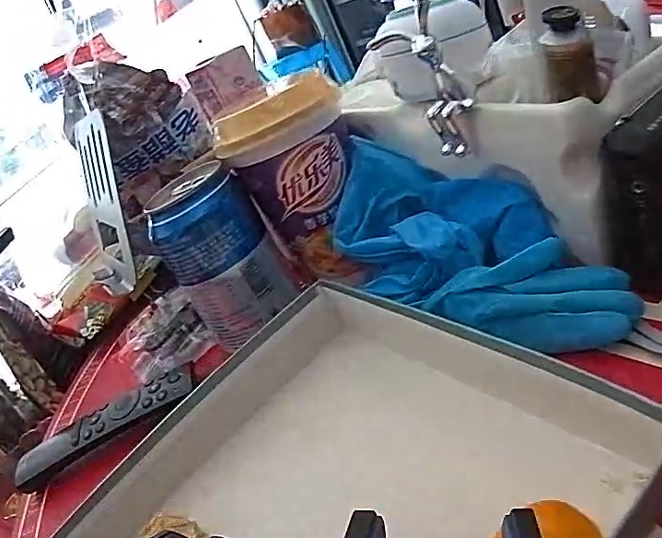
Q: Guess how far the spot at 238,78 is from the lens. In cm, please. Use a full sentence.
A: The distance from the camera to the spot at 238,78 is 36.2 centimeters.
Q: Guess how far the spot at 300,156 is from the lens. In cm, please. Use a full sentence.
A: The distance from the camera to the spot at 300,156 is 31.3 centimeters.
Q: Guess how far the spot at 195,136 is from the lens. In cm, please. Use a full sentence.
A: The distance from the camera to the spot at 195,136 is 49.8 centimeters.
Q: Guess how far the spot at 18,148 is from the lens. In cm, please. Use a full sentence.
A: The distance from the camera to the spot at 18,148 is 325.3 centimeters.
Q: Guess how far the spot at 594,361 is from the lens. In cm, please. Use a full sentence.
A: The distance from the camera to the spot at 594,361 is 22.6 centimeters.
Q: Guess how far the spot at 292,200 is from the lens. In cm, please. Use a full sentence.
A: The distance from the camera to the spot at 292,200 is 32.7 centimeters.
